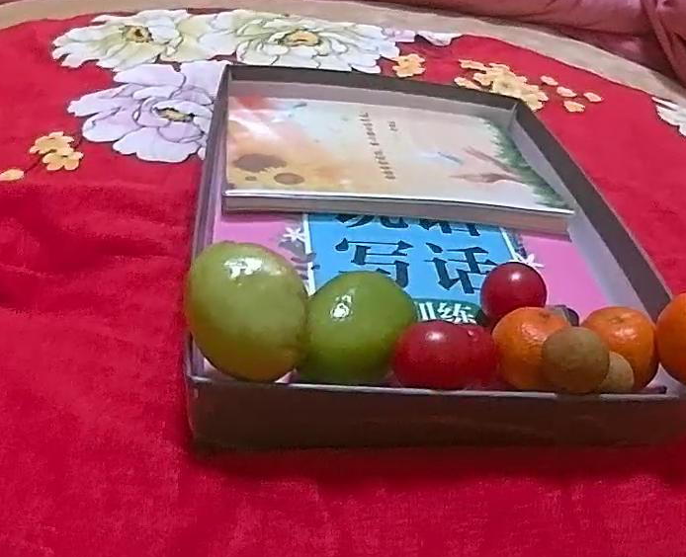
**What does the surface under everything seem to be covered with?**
Fabric

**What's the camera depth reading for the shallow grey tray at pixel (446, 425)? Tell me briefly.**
Depth: 21.6 centimetres.

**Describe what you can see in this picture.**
A shallow open box holding books sits on a red flowered cover, with green, red, orange and brown round fruits or fruit-like objects lined up along its near edge.

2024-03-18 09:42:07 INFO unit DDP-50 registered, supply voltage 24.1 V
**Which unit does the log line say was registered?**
The log line says unit DDP-50 was registered.

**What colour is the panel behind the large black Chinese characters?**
Light blue

